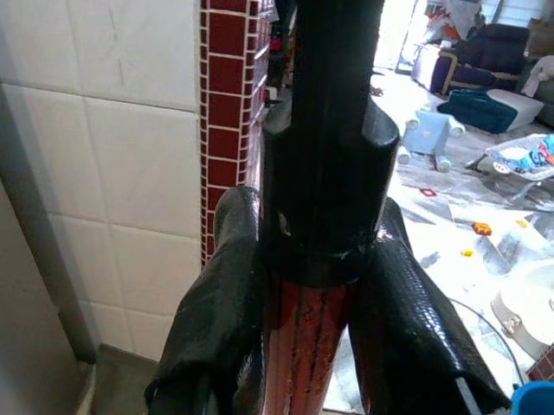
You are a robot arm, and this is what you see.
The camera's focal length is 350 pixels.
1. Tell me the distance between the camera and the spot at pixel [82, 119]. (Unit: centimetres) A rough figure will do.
Approx. 56 centimetres
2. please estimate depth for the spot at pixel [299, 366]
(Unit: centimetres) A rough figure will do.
Approx. 9 centimetres
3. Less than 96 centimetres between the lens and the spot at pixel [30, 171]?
Yes
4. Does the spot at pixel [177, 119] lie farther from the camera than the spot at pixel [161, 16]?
Yes
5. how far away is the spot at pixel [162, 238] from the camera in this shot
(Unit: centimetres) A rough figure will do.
Approx. 67 centimetres
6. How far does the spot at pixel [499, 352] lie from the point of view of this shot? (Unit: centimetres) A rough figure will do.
Approx. 109 centimetres
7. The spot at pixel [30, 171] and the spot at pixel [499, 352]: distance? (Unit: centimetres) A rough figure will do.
Approx. 133 centimetres
